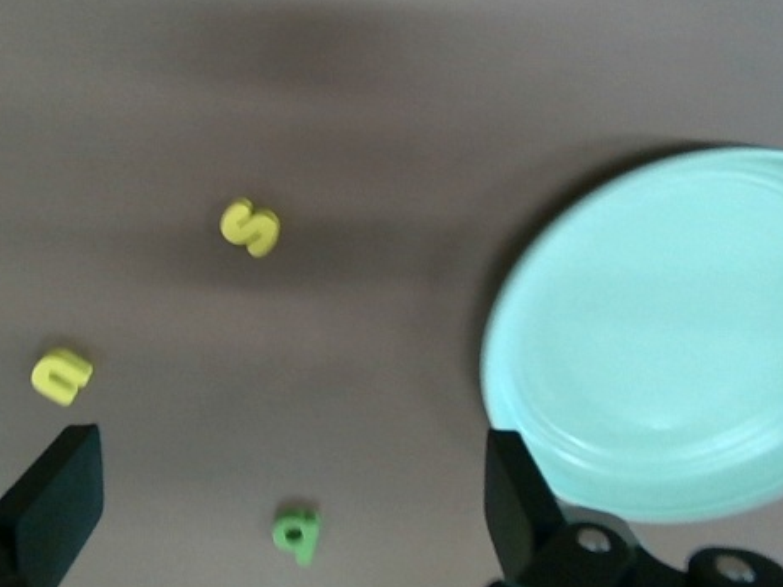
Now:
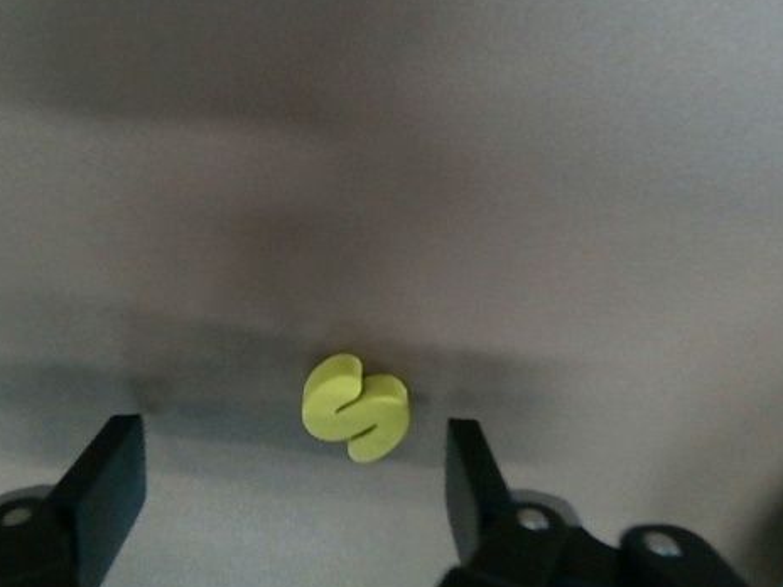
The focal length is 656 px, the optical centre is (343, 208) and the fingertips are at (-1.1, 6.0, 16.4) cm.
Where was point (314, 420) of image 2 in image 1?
[228, 232]
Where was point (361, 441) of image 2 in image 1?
[254, 244]
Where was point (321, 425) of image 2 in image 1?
[232, 235]
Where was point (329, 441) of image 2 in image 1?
[236, 244]
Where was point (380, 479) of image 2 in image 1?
[266, 274]
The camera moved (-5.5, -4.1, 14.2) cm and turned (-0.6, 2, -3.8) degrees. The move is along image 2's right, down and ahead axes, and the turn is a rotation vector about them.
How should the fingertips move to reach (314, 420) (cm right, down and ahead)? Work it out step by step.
In image 1: (228, 232)
Lens distortion: small
Corrected for the turn = (228, 232) rotated by (0.6, -2, 3.8) degrees = (203, 217)
Disparity in y = 217 - 420 = -203 px
Pixels from centre = 217 - 208 = 9 px
Depth = (focal length * move down - pixels from centre * move ahead) / disparity = (656 * (-4.1) - 9 * 14.2) / (-203) = (-2689.6 - 127.8) / (-203) = -2817.4 / (-203) = 13.9 cm
Right of the camera = (x - centre x) * depth / focal length = (314 - 343) * 13.9 / 656 = -0.6 cm
Down from the camera = (y - centre y) * depth / focal length = (420 - 208) * 13.9 / 656 = 4.5 cm
From the fingertips = (right, down, depth) - fingertips = (-0.6, 4.5, 13.9) - (-1.1, 6.0, 16.4) = (0.5, -1.5, -2.5) cm
If I closed now, would that point be between the fingertips? maybe
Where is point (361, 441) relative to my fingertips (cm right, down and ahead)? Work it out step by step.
In image 1: (254, 244)
Lens distortion: small
Corrected for the turn = (254, 244) rotated by (0.6, -2, 3.8) degrees = (229, 231)
Disparity in y = 231 - 441 = -210 px
Pixels from centre = 231 - 208 = 23 px
Depth = (focal length * move down - pixels from centre * move ahead) / disparity = (656 * (-4.1) - 23 * 14.2) / (-210) = (-2689.6 - 326.6) / (-210) = -3016.2 / (-210) = 14.4 cm
Right of the camera = (x - centre x) * depth / focal length = (361 - 343) * 14.4 / 656 = 0.4 cm
Down from the camera = (y - centre y) * depth / focal length = (441 - 208) * 14.4 / 656 = 5.1 cm
From the fingertips = (right, down, depth) - fingertips = (0.4, 5.1, 14.4) - (-1.1, 6.0, 16.4) = (1.5, -0.9, -2.0) cm
If I closed now, would that point be between the fingertips? maybe
